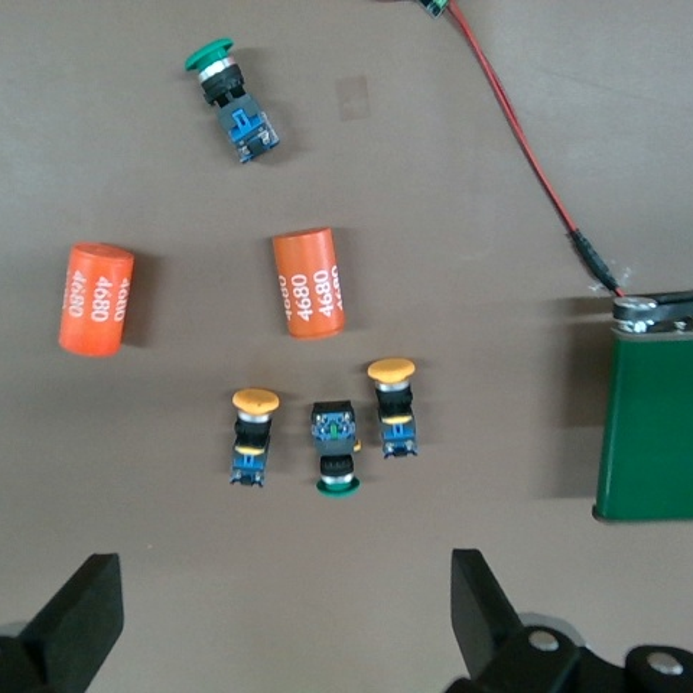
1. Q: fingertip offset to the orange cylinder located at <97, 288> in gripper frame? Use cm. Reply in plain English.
It needs 16.1 centimeters to the left, 8.8 centimeters up and 26.2 centimeters forward.
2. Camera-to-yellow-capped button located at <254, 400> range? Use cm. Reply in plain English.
Estimated at 46.3 centimeters.
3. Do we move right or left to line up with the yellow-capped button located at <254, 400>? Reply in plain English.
left
